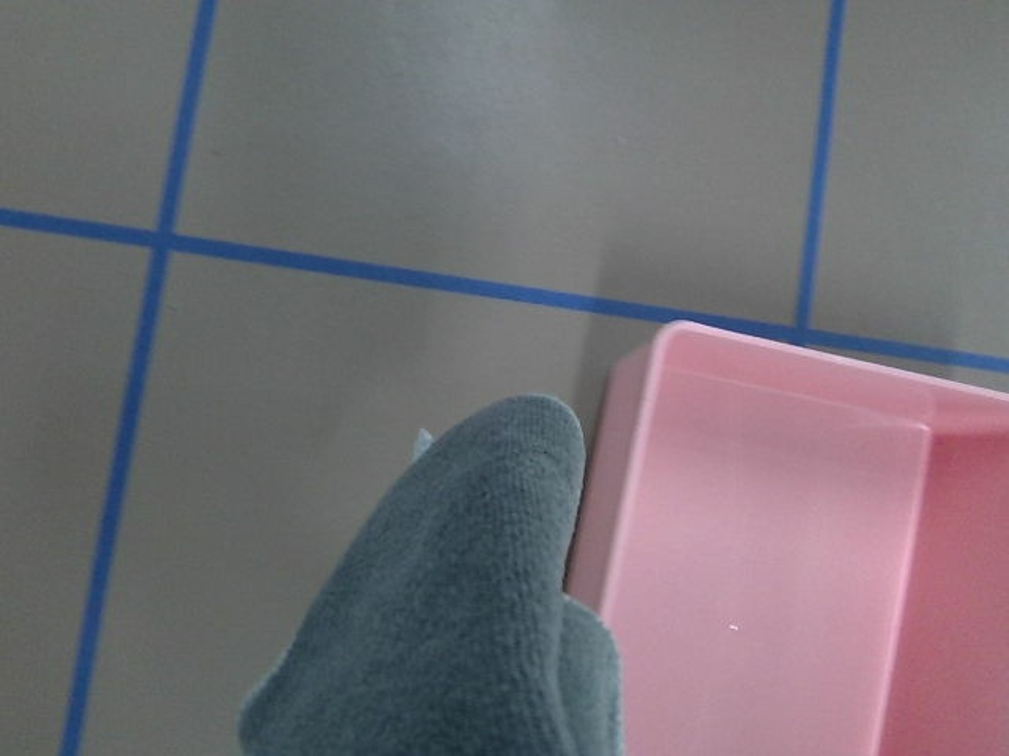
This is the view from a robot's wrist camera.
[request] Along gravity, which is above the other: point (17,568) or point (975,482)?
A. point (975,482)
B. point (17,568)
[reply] A
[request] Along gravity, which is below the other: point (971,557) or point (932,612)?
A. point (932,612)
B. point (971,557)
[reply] A
